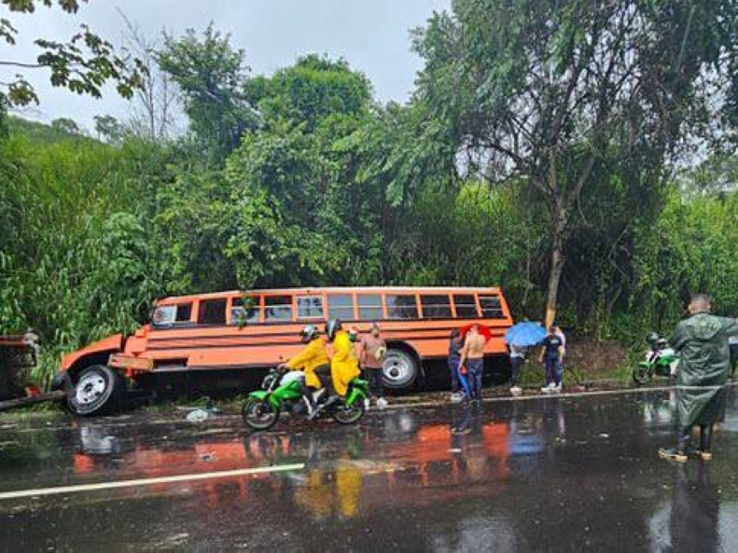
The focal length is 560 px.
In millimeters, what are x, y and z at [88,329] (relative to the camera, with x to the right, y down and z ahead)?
(-6051, 1147, 12195)

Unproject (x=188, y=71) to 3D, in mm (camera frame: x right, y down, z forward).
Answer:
(-5023, -5729, 15740)

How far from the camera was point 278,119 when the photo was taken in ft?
49.4

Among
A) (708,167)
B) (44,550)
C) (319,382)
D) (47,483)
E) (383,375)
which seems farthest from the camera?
(708,167)

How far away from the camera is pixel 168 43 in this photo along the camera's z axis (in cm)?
1569

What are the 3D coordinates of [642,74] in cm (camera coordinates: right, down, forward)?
(623, -461, 1267)

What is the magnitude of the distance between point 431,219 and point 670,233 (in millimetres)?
7142

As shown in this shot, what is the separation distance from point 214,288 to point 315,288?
2415 millimetres

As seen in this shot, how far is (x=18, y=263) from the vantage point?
1320 cm

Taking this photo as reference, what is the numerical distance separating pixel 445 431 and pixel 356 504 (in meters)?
3.25

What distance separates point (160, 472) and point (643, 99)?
12.5 metres

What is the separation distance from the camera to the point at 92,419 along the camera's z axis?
9702 millimetres

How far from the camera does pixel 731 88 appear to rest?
12.6 metres

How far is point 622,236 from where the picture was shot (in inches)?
587

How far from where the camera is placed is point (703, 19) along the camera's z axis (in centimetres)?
1127

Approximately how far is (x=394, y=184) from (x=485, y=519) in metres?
9.45

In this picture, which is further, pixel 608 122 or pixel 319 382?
pixel 608 122

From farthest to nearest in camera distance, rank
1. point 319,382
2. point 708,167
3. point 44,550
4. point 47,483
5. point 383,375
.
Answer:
point 708,167 → point 383,375 → point 319,382 → point 47,483 → point 44,550

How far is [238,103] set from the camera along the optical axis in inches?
657

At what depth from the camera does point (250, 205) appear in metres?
12.0

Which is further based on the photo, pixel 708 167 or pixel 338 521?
pixel 708 167

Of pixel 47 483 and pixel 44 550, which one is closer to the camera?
pixel 44 550

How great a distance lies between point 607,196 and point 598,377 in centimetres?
475
